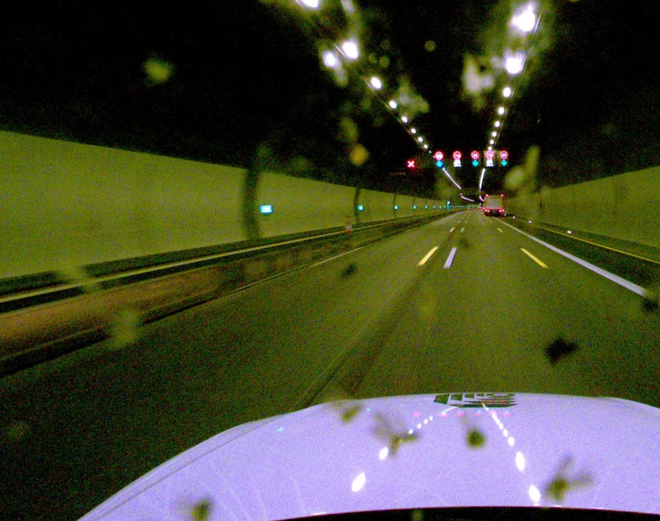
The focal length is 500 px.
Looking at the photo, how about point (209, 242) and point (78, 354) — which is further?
point (209, 242)

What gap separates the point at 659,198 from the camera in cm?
1600

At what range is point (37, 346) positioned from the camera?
6047 millimetres

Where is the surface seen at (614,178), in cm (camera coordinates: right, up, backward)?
(1351, 372, -2115)

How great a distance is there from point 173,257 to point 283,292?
7050 mm

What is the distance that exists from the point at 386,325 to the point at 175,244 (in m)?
12.7

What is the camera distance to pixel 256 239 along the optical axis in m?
22.8

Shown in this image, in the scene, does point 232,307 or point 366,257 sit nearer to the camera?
point 232,307

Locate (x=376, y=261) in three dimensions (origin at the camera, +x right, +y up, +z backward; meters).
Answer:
(1.37, -0.05, -14.16)

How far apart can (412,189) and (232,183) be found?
54626 mm

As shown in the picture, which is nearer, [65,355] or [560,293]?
[65,355]

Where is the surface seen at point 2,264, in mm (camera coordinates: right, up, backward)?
(-6330, 19, -12424)

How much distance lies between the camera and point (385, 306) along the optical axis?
788 centimetres

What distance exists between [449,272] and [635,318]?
17.9 ft

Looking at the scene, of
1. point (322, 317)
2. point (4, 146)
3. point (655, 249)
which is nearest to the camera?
point (322, 317)

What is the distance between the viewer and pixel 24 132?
41.0ft

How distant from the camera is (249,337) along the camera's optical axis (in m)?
6.51

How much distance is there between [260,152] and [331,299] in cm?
1507

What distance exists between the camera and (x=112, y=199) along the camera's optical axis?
15502 mm

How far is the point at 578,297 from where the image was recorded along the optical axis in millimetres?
7689

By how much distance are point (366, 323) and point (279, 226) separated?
19919 mm

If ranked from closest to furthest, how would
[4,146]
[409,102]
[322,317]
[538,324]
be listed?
[538,324], [322,317], [4,146], [409,102]

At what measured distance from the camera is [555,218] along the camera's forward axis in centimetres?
3809
